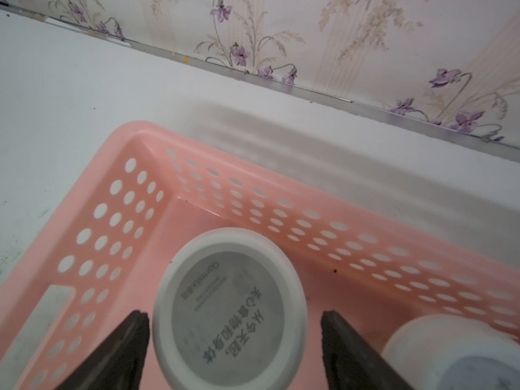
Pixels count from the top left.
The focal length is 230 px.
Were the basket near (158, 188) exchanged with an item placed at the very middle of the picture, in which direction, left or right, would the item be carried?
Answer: left
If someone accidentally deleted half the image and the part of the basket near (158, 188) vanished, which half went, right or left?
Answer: left
